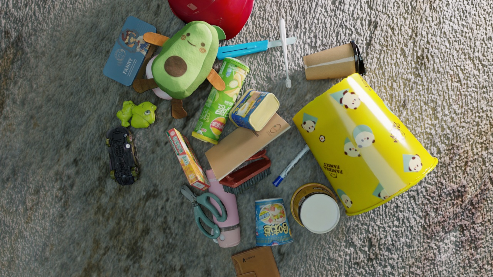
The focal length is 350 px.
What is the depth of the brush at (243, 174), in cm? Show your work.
Edges: (224, 190), (269, 159)
True size across the line of sight ≈ 13.5 cm
Apparent size = √((269 − 224)² + (190 − 159)²) = 55 px
Depth = focal length × true size ÷ apparent size = 350 × 13.5 ÷ 55 = 85.9 cm
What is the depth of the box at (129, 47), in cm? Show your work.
Edges: (143, 21), (116, 80)
True size across the line of sight ≈ 17.1 cm
Apparent size = √((143 − 116)² + (80 − 21)²) = 65 px
Depth = focal length × true size ÷ apparent size = 350 × 17.1 ÷ 65 = 92.1 cm
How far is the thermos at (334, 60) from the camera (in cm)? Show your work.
Edges: (304, 67), (362, 58)
True size across the line of sight ≈ 14.5 cm
Apparent size = √((362 − 304)² + (67 − 58)²) = 59 px
Depth = focal length × true size ÷ apparent size = 350 × 14.5 ÷ 59 = 86.0 cm
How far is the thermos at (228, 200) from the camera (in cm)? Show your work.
Edges: (212, 169), (220, 247)
True size across the line of sight ≈ 20.0 cm
Apparent size = √((220 − 212)² + (247 − 169)²) = 78 px
Depth = focal length × true size ÷ apparent size = 350 × 20.0 ÷ 78 = 89.7 cm
